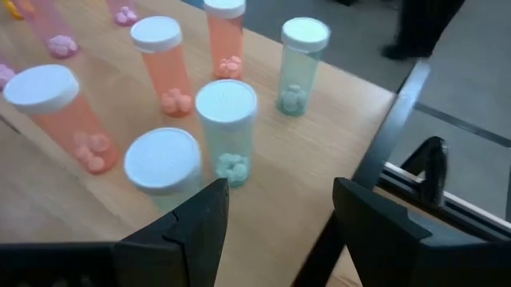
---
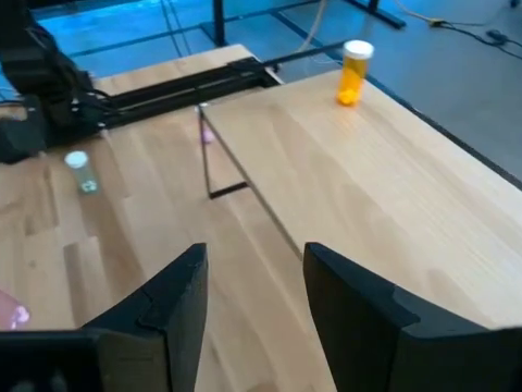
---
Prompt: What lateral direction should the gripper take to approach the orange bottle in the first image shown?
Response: Left.

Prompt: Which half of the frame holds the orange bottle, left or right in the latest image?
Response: Right.

